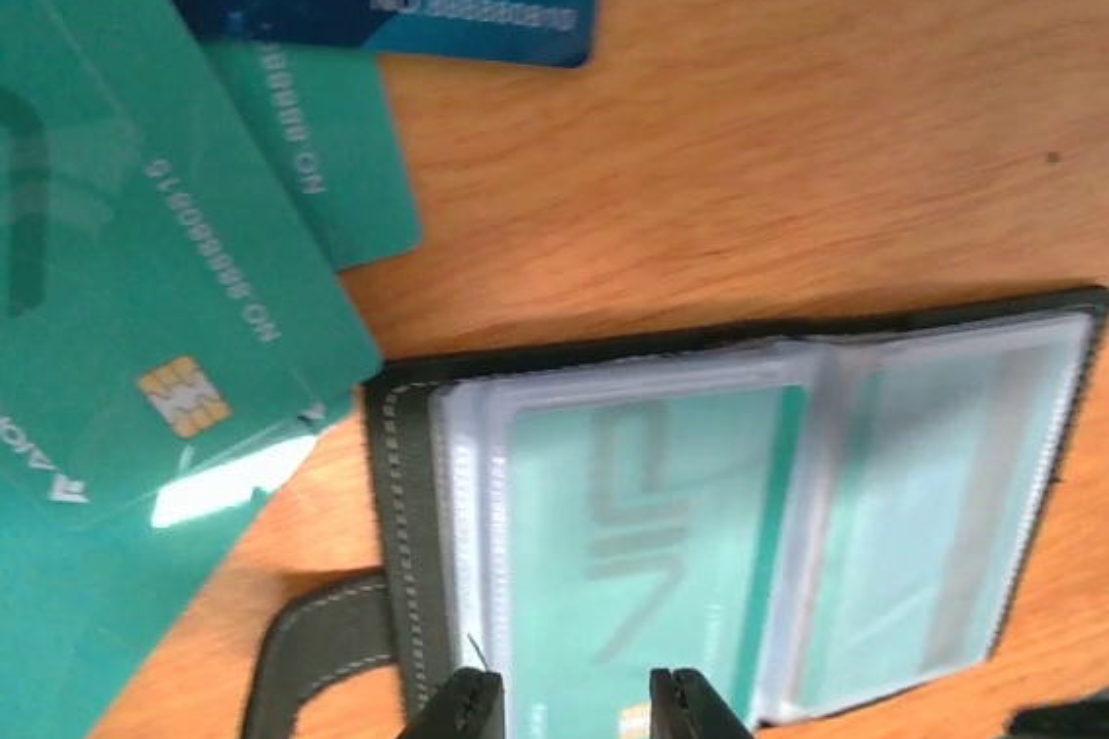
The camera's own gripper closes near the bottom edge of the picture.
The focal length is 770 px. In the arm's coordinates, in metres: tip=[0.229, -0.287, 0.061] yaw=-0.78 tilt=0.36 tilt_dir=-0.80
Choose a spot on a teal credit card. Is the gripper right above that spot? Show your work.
Teal credit card: at (638, 530)
Where the gripper would land: (497, 540)
Gap right in the image ≈ 0.025 m
Gap up in the image ≈ -0.003 m
Image right, in the arm's axes = (cos(yaw), sin(yaw)) = (cos(-0.78), sin(-0.78)) = (0.711, -0.703)
Image up, in the arm's axes = (-sin(yaw), cos(yaw)) = (0.703, 0.711)
Move = gap right * image right + gap up * image up = 0.025 * (0.711, -0.703) + (-0.003) * (0.703, 0.711) = (0.016, -0.020) m
New position = tip + move = (0.229, -0.287) + (0.016, -0.020) = (0.245, -0.307) m
Length of the move = sqrt(0.016^2 + (-0.020)^2) = 0.026 m
Lined up (within 0.02 m)? 0.026 >= 0.02, so no
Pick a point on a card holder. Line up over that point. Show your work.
Card holder: at (828, 483)
Where the gripper would land: (497, 540)
Gap right in the image ≈ 0.065 m
Gap up in the image ≈ 0.000 m
Image right, in the arm's axes = (cos(yaw), sin(yaw)) = (cos(-0.78), sin(-0.78)) = (0.711, -0.703)
Image up, in the arm's axes = (-sin(yaw), cos(yaw)) = (0.703, 0.711)
Move = gap right * image right + gap up * image up = 0.065 * (0.711, -0.703) + 0.000 * (0.703, 0.711) = (0.046, -0.046) m
New position = tip + move = (0.229, -0.287) + (0.046, -0.046) = (0.275, -0.333) m
Length of the move = sqrt(0.046^2 + (-0.046)^2) = 0.065 m
Lined up before moving (within 0.02 m)? 0.065 >= 0.02, so no
